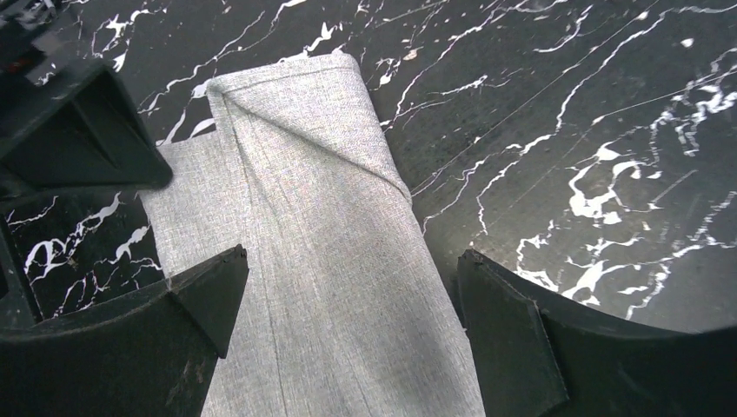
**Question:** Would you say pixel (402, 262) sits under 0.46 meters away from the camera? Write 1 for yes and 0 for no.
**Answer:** 1

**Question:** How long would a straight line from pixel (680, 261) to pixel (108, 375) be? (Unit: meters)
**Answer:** 0.224 meters

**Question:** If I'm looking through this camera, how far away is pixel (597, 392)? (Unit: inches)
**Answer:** 2.4 inches

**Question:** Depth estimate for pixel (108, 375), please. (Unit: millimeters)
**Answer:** 69 millimeters

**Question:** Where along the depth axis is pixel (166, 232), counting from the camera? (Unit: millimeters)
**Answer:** 233 millimeters

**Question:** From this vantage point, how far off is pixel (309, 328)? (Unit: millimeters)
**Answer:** 209 millimeters

